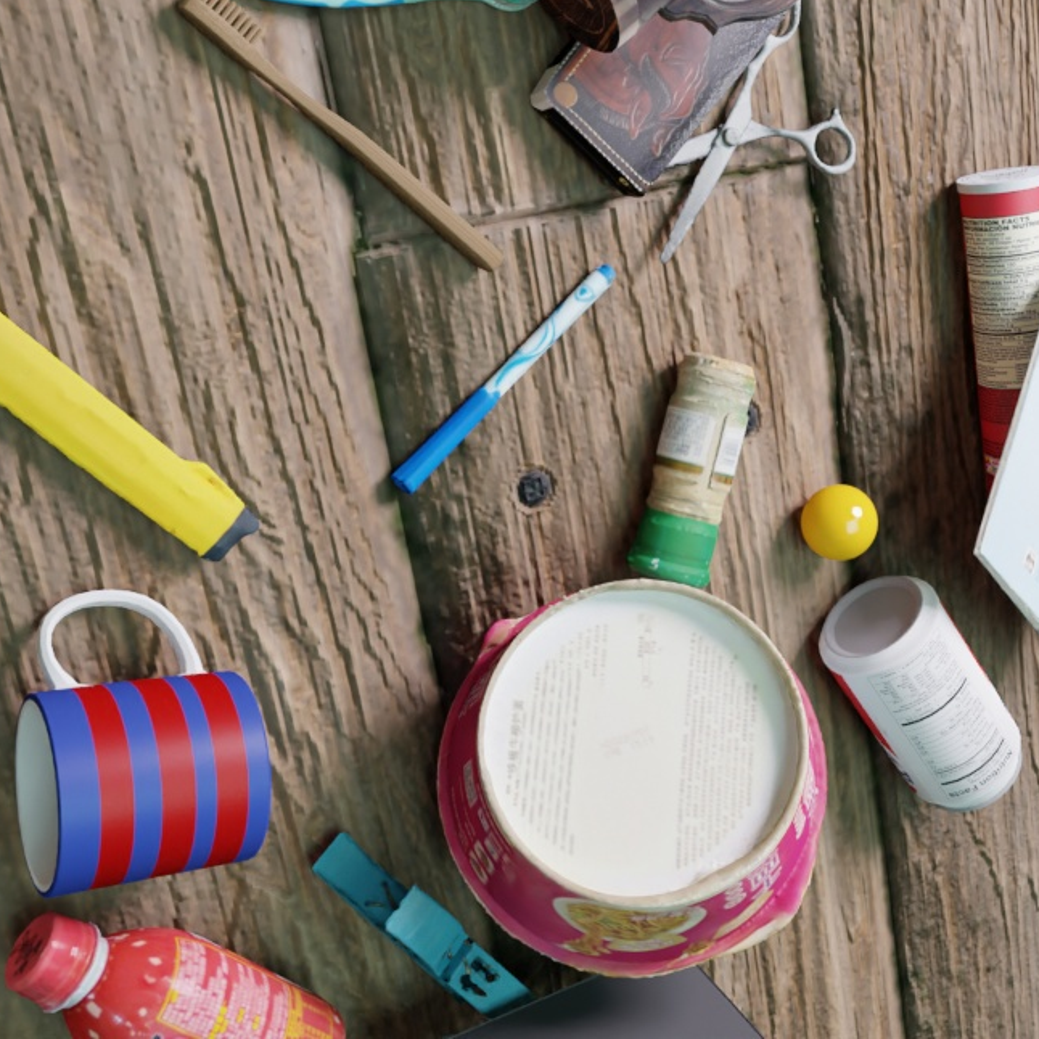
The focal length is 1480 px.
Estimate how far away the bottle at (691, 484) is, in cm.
71.6
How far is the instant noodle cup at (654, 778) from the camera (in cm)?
63.9
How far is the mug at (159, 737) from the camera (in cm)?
56.9
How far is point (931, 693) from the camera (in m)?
0.780
